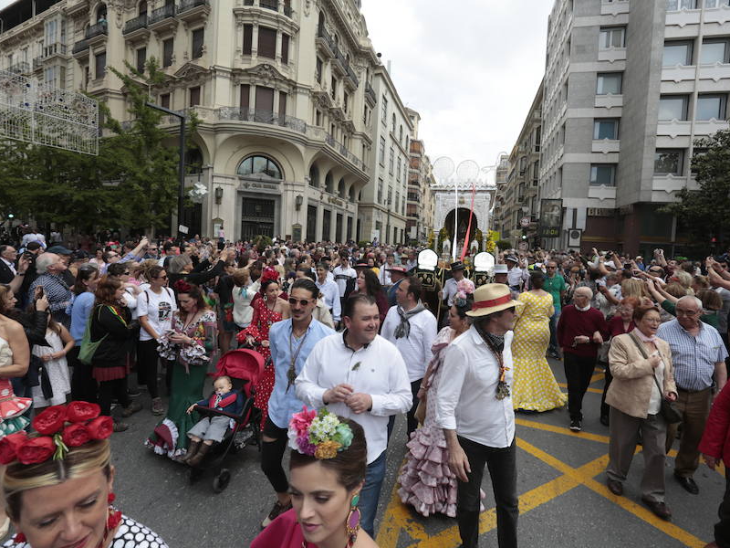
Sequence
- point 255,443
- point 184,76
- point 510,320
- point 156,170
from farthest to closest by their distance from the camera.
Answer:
point 184,76 > point 156,170 > point 255,443 > point 510,320

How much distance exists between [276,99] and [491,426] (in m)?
26.8

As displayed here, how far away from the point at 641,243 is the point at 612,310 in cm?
2314

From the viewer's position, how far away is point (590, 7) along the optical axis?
27.4 metres

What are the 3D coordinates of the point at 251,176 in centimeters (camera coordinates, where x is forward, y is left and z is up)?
(2608, 746, 640)

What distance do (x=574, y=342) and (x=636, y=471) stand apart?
158cm

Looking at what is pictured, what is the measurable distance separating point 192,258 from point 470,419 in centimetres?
959

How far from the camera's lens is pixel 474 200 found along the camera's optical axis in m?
18.5

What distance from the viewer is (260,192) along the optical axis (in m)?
26.4

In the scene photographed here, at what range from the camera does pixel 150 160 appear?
18.2m

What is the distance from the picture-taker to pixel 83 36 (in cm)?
3095

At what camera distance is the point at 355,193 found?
3982 cm

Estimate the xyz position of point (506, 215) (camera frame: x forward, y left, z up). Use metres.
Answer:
(69.11, -25.22, 10.46)

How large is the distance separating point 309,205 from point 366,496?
92.8ft

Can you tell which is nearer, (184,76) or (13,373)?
(13,373)

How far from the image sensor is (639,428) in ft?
11.9

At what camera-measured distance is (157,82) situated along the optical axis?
18.2 m

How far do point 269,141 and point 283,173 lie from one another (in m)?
2.26

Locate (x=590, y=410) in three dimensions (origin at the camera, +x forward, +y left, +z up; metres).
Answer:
(5.69, -3.32, -2.00)

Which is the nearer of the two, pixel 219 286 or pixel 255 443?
pixel 255 443

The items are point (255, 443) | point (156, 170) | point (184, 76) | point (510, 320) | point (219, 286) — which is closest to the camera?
point (510, 320)

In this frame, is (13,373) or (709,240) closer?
(13,373)

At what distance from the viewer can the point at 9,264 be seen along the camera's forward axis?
6932mm
